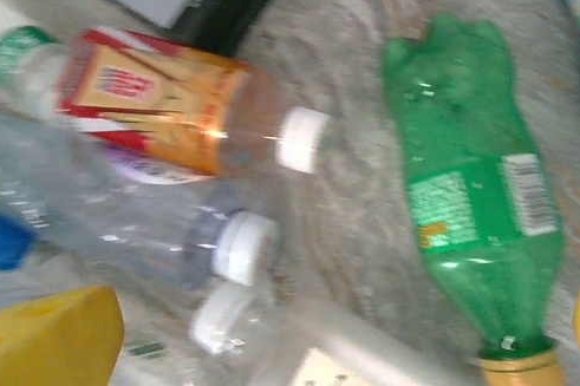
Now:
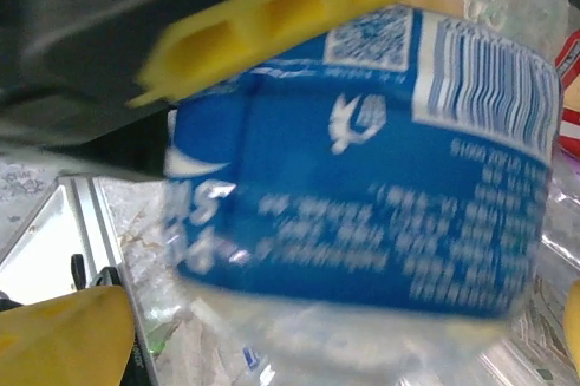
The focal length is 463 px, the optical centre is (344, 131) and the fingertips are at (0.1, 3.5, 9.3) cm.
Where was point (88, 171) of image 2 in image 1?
out of view
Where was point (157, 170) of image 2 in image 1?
out of view
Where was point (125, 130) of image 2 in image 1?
out of view
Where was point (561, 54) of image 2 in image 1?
[73, 59]
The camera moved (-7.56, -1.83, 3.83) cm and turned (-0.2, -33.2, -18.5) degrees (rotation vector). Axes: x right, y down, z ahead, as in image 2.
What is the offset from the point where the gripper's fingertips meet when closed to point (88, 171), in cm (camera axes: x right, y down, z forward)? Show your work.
In image 1: out of view, so can't triangulate
Estimated depth ≈ 8.6 cm
Right of the camera = (x − centre x) × depth ÷ focal length = (88 − 344) × 8.6 ÷ 463 = -4.8 cm
Down from the camera = (y − centre y) × depth ÷ focal length = (171 − 131) × 8.6 ÷ 463 = 0.7 cm
Offset = (right, down, depth) − fingertips = (-4.8, 0.7, 8.6) − (0.1, 3.5, 9.3) = (-4.9, -2.8, -0.7) cm
Between the fingers? no
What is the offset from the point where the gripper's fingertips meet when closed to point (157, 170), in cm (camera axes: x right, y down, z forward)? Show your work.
In image 1: out of view, so can't triangulate
Estimated depth ≈ 10.4 cm
Right of the camera = (x − centre x) × depth ÷ focal length = (157 − 344) × 10.4 ÷ 463 = -4.2 cm
Down from the camera = (y − centre y) × depth ÷ focal length = (170 − 131) × 10.4 ÷ 463 = 0.9 cm
Offset = (right, down, depth) − fingertips = (-4.2, 0.9, 10.4) − (0.1, 3.5, 9.3) = (-4.3, -2.6, 1.1) cm
Between the fingers? no
